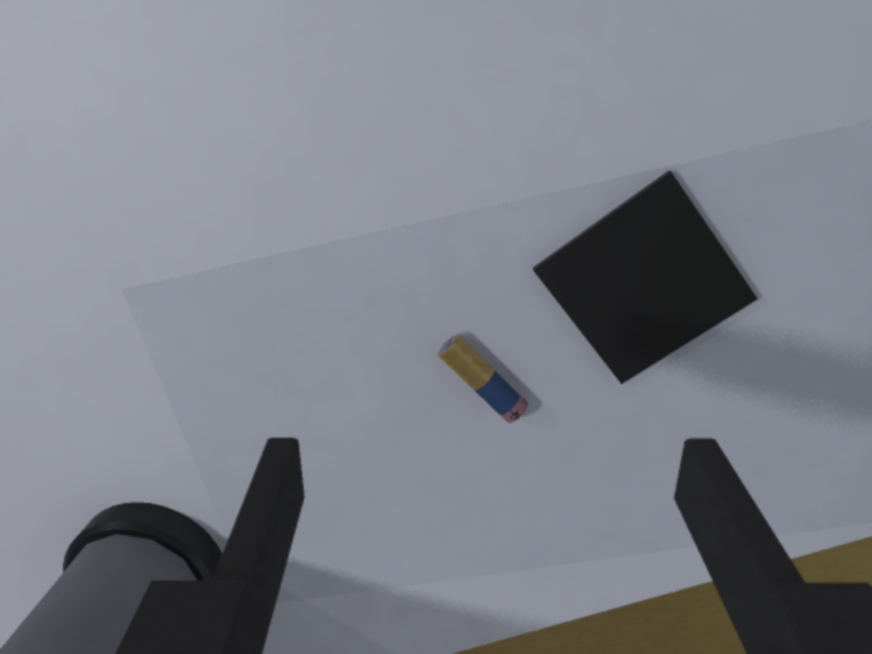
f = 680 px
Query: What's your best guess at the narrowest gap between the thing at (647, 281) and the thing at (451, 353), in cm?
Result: Approx. 4.2 centimetres
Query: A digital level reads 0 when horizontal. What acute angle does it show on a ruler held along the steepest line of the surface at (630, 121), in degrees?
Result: Approx. 0 deg
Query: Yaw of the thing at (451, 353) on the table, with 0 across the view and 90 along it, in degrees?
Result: Approx. 45 deg
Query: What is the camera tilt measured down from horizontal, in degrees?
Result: Approx. 68 deg
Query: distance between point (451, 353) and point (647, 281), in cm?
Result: Approx. 9.6 centimetres
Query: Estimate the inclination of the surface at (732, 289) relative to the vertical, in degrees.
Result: Approx. 90 deg
